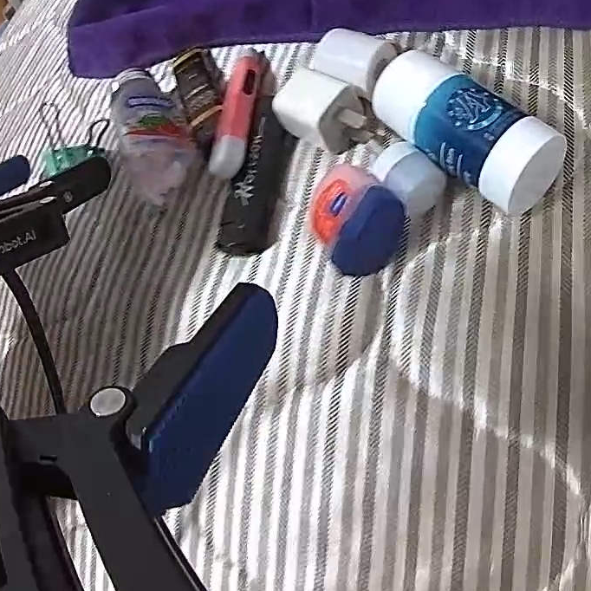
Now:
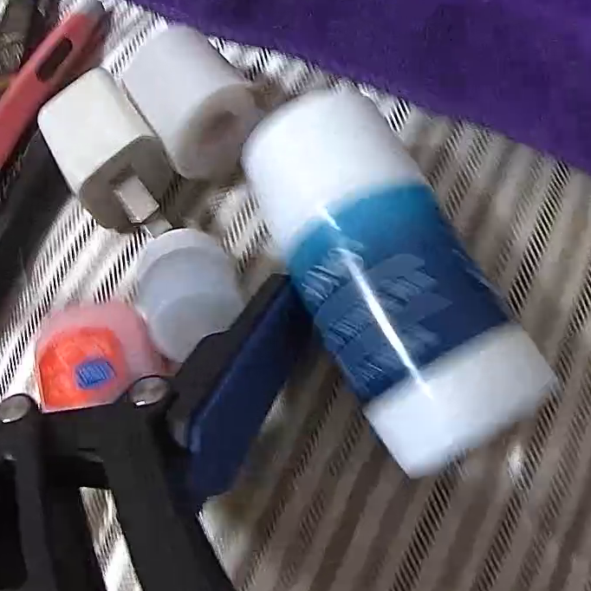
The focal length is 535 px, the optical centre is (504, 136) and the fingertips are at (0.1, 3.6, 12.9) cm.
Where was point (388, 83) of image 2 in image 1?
[464, 22]
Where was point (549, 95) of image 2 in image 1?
out of view
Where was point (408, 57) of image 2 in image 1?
[470, 4]
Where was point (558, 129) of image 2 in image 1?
[558, 11]
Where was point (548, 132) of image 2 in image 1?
[553, 14]
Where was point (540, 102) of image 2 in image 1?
[543, 1]
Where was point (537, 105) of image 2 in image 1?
[543, 3]
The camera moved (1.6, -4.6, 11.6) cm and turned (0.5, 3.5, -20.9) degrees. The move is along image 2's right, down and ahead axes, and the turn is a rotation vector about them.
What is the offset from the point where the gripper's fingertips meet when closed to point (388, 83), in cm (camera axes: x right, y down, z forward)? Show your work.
In image 1: (464, 22)
Lens distortion: small
Corrected for the turn = (464, 22) rotated by (-0.5, -3.5, 20.9) degrees = (474, 14)
Disparity in x = 474 − 388 = 86 px
Pixels from centre = 474 − 504 = -30 px
Depth = (focal length × move right − pixels from centre × move ahead) ÷ disparity = (535 × 1.6 − (-30) × 11.6) ÷ 86 = (856 − (-348)) ÷ 86 = 1204 ÷ 86 = 14.0 cm
Right of the camera = (x − centre x) × depth ÷ focal length = (388 − 504) × 14.0 ÷ 535 = -3.0 cm
Down from the camera = (y − centre y) × depth ÷ focal length = (83 − 136) × 14.0 ÷ 535 = -1.4 cm
Offset = (right, down, depth) − fingertips = (-3.0, -1.4, 14.0) − (0.1, 3.6, 12.9) = (-3.1, -5.0, 1.1) cm
Would closing now pinch that exact spot? no
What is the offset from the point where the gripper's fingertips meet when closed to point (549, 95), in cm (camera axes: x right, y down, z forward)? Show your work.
In image 1: out of view, so can't triangulate
Estimated depth ≈ 13.5 cm
Right of the camera = (x − centre x) × depth ÷ focal length = (549 − 504) × 13.5 ÷ 535 = 1.1 cm
Down from the camera = (y − centre y) × depth ÷ focal length = (95 − 136) × 13.5 ÷ 535 = -1.0 cm
Offset = (right, down, depth) − fingertips = (1.1, -1.0, 13.5) − (0.1, 3.6, 12.9) = (1.0, -4.6, 0.6) cm
Would closing now pinch that exact spot? no
